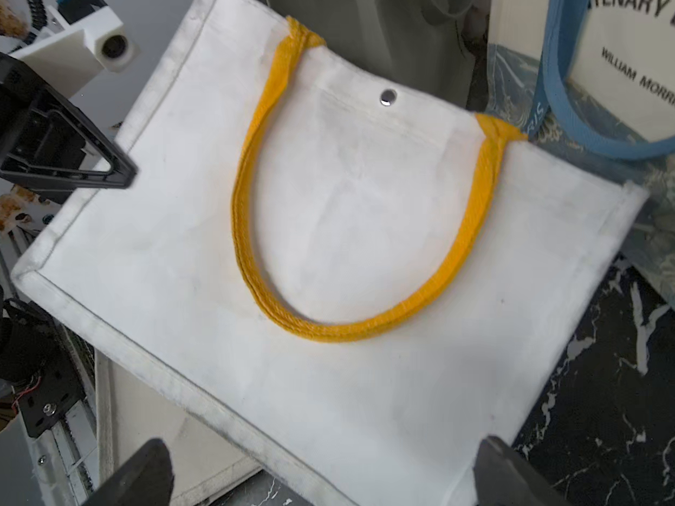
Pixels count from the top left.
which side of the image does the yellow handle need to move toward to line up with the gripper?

left

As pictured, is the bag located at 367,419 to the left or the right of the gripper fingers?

right

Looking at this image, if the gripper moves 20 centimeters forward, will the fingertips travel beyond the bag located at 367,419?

Yes.

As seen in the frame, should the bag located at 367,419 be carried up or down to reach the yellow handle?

up

